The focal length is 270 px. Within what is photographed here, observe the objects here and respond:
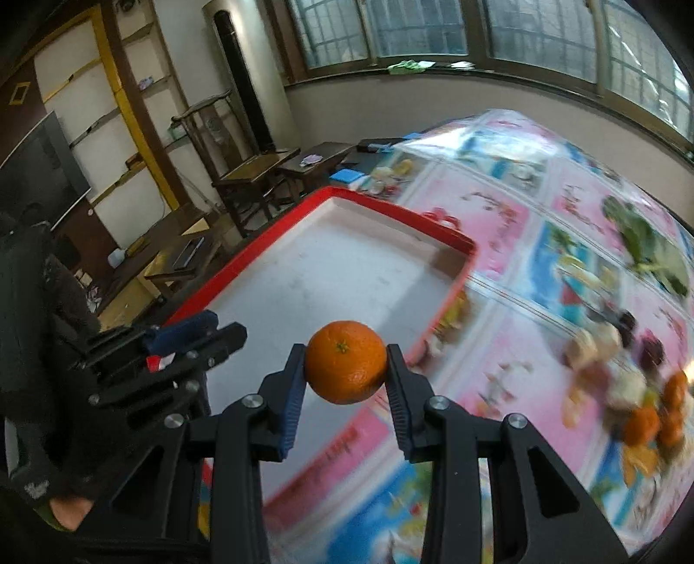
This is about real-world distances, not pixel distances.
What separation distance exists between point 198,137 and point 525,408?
1814 mm

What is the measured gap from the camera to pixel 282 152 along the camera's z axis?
4.794ft

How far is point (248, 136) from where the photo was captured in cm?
151.0

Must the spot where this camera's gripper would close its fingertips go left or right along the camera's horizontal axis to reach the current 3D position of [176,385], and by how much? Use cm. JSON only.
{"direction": "left", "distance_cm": 8.2}

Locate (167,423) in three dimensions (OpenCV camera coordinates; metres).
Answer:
(-0.055, 0.042, 0.061)

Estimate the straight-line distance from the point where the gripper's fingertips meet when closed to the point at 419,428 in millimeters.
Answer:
63

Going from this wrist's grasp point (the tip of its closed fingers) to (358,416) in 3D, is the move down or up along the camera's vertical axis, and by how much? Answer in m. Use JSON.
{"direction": "down", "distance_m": 0.047}

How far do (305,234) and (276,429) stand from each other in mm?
266

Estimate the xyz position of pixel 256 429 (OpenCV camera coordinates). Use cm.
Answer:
(-2.6, 4.4, 7.0)

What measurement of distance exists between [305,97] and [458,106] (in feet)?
3.552

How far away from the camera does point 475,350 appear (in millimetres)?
191

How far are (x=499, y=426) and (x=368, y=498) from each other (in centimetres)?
12.2

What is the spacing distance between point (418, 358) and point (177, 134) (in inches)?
77.11

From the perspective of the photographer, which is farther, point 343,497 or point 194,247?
point 194,247

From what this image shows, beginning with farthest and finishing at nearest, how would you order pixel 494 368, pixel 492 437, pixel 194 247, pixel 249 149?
1. pixel 249 149
2. pixel 194 247
3. pixel 494 368
4. pixel 492 437

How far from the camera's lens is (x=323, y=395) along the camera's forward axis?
0.105 metres

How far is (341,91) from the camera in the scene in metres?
1.339

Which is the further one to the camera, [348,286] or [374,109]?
[374,109]

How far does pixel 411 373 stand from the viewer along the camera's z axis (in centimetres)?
9.6

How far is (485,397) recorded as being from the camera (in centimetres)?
16.5

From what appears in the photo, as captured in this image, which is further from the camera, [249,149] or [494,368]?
[249,149]

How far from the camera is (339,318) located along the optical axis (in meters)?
0.233

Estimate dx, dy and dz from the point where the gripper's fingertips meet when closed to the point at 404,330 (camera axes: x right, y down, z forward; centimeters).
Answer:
(4.9, 0.0, 8.4)

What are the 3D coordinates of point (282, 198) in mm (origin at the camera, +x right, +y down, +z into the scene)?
(-457, -649, 1870)

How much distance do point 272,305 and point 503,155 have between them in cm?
36.4

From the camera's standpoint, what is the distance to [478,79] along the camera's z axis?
816 millimetres

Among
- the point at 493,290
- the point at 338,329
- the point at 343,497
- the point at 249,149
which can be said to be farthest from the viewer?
the point at 249,149
